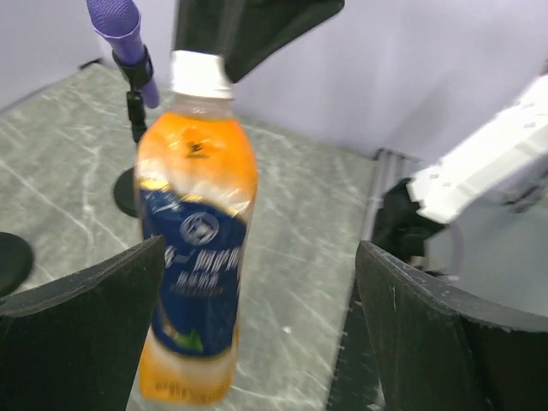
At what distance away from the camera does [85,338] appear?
0.293 feet

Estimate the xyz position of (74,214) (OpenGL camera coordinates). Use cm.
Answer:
(-31.0, -1.1, -52.1)

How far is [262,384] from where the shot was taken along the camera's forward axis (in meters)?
0.41

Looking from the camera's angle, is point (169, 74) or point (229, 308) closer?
point (229, 308)

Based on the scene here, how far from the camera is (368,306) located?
0.13 m

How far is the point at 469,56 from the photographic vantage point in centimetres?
57.0

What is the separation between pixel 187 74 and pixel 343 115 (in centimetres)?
61.7

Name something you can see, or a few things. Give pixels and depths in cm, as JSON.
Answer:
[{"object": "purple microphone", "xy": [121, 26], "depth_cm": 33.3}]

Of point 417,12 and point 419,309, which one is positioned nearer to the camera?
point 419,309

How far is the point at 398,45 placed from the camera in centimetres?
59.5

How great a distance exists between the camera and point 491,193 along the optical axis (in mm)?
724

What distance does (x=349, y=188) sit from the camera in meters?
0.66

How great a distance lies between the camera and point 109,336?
0.10m

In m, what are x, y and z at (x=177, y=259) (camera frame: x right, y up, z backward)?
(-0.049, -0.027, -0.174)

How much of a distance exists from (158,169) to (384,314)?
0.12 m

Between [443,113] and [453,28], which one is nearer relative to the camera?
[453,28]

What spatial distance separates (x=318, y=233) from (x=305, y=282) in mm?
100

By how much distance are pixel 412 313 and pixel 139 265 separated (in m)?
0.09
